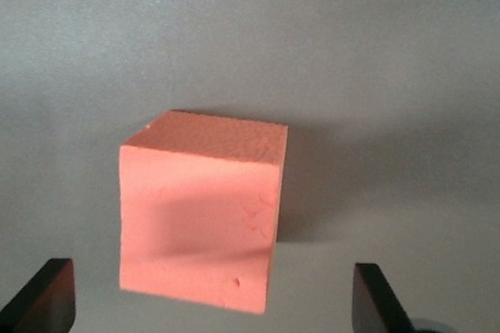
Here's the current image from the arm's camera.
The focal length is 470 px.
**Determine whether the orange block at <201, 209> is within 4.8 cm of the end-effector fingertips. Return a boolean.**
True

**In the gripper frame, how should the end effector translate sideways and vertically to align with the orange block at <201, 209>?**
0.5 cm left; 2.3 cm up

